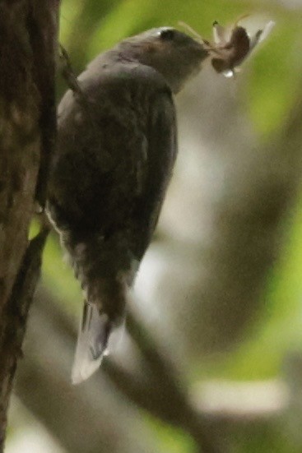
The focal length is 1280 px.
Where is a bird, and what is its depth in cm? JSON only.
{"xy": [115, 173], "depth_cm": 40.8}
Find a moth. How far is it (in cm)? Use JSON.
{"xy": [231, 45], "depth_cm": 48.2}
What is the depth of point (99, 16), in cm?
55.7
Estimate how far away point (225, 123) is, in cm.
65.3
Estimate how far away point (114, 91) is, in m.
0.421
